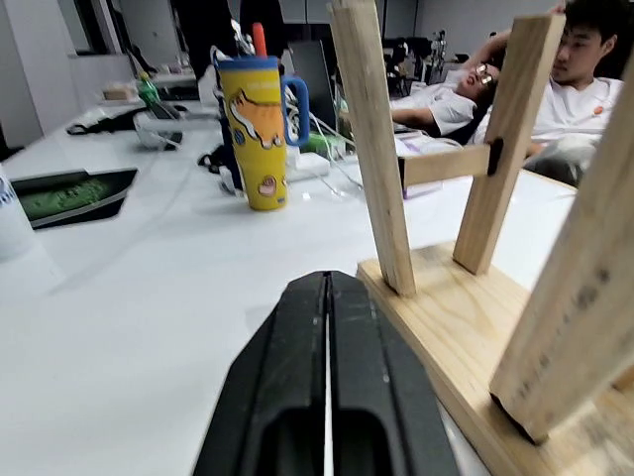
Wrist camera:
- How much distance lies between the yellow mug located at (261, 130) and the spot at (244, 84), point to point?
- 60mm
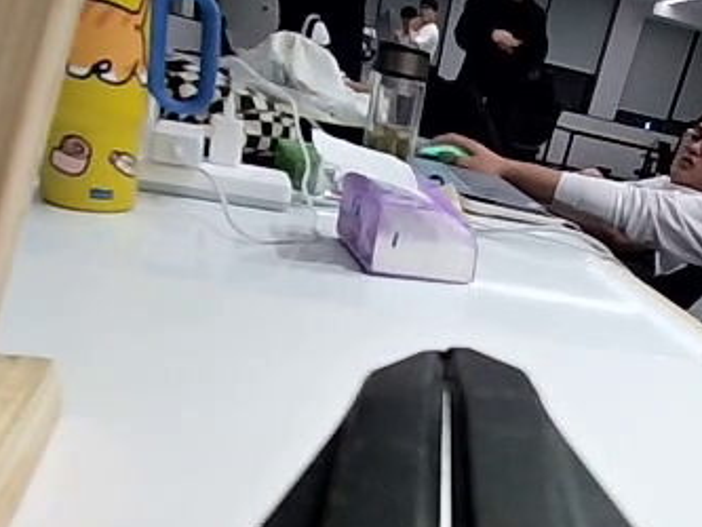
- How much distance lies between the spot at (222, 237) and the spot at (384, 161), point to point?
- 157mm
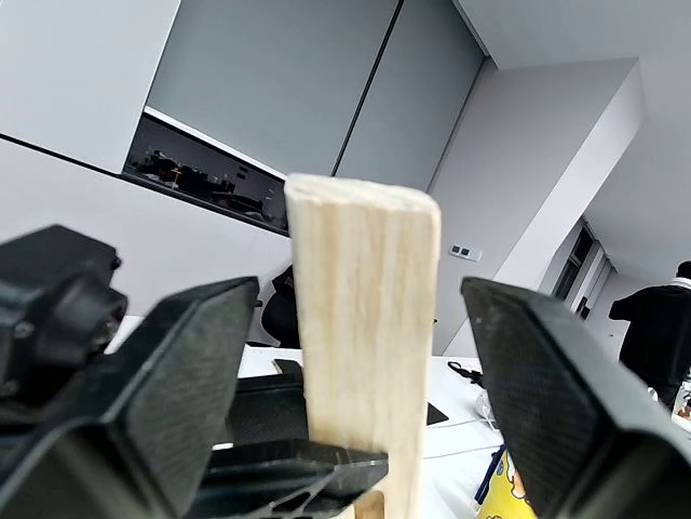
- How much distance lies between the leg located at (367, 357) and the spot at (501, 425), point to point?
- 38mm
